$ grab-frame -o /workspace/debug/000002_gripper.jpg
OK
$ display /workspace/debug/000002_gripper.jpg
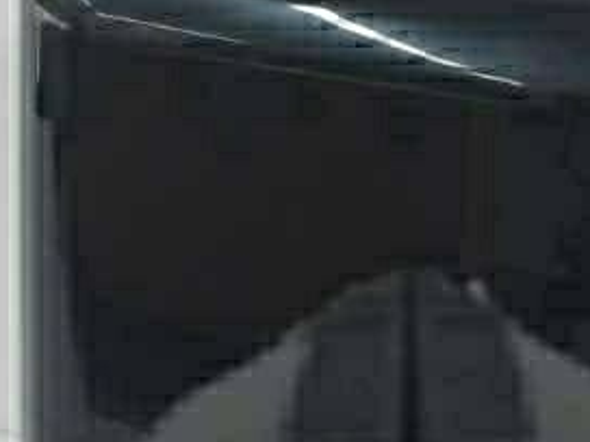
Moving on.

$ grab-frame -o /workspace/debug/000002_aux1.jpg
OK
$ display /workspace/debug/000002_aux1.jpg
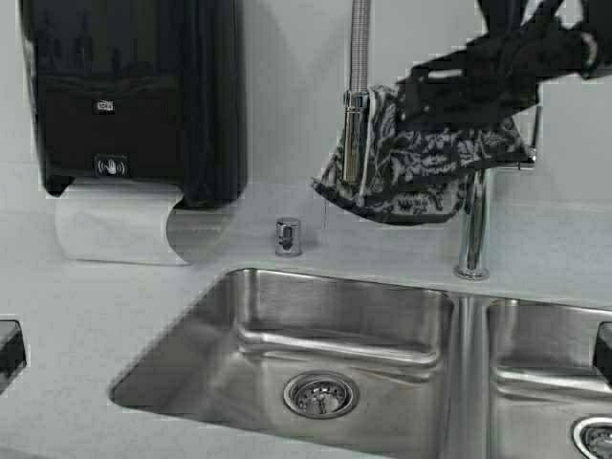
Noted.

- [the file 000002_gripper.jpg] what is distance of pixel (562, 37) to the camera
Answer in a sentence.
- The z-distance from the camera to pixel (562, 37) is 48.2 centimeters.
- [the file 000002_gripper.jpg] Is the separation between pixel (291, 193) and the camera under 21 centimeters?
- No.
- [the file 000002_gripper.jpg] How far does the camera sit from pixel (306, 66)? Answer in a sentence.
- Looking through the camera, pixel (306, 66) is about 50.3 centimeters away.
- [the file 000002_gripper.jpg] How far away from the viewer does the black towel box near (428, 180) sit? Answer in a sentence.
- The black towel box near (428, 180) is at a depth of 49.9 centimeters.
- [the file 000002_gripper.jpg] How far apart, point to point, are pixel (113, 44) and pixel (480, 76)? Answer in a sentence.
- The Euclidean distance from pixel (113, 44) to pixel (480, 76) measures 13.4 centimeters.
